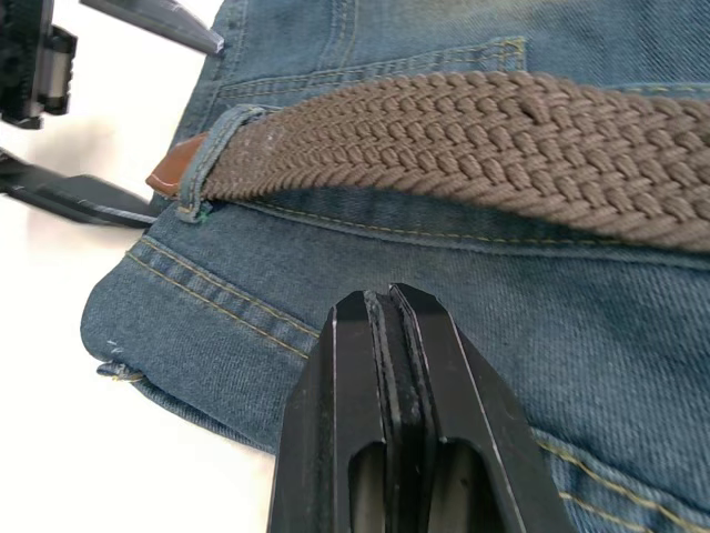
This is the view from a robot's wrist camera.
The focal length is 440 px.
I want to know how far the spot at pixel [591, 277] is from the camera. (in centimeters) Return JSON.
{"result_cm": 8.8}
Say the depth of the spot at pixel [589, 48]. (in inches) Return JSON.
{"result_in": 4.7}
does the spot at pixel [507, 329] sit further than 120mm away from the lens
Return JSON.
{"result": false}
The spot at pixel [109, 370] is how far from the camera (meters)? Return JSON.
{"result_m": 0.126}
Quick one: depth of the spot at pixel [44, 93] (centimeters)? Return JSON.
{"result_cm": 15.5}
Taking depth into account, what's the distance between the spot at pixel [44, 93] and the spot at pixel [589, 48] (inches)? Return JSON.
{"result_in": 7.1}
